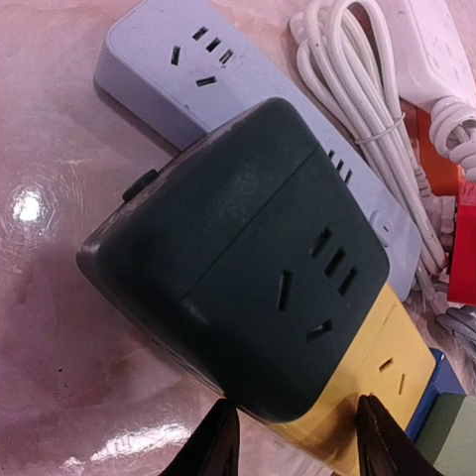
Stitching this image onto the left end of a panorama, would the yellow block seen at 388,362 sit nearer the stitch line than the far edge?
Yes.
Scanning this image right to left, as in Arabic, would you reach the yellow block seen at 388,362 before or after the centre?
Before.
